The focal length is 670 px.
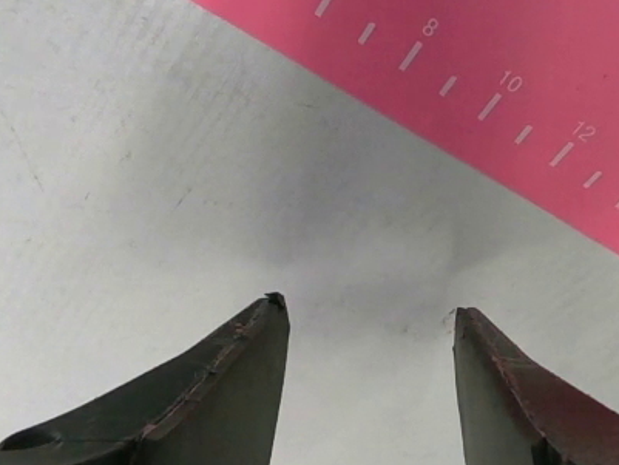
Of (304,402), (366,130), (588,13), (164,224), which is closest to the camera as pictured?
(588,13)

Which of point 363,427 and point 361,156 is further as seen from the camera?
point 363,427

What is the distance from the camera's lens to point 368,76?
134 mm

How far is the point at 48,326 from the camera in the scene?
187mm

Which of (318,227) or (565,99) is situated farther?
(318,227)

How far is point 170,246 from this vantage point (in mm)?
166

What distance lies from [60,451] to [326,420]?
13.3 centimetres

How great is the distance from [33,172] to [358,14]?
0.271 feet

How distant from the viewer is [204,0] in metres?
0.130

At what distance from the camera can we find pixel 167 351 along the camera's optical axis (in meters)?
0.187

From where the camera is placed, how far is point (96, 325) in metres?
0.184

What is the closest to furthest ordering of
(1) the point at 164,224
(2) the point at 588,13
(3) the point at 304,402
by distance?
(2) the point at 588,13 → (1) the point at 164,224 → (3) the point at 304,402

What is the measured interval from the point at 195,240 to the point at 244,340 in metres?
0.052

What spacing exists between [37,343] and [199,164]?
0.257 ft

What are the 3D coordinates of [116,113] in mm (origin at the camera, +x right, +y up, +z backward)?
(-40, 25, -147)

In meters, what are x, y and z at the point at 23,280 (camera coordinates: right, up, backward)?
(-0.072, -0.012, -0.178)

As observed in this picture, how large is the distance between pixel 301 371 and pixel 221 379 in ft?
0.288

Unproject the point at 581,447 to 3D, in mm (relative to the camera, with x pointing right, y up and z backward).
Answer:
(29, -23, -69)

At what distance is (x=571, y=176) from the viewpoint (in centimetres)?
14.0

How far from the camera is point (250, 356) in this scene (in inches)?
4.62

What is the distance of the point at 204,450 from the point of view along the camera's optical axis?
9.0cm

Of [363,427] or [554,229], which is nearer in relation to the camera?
[554,229]

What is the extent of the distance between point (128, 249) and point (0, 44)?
0.053 metres
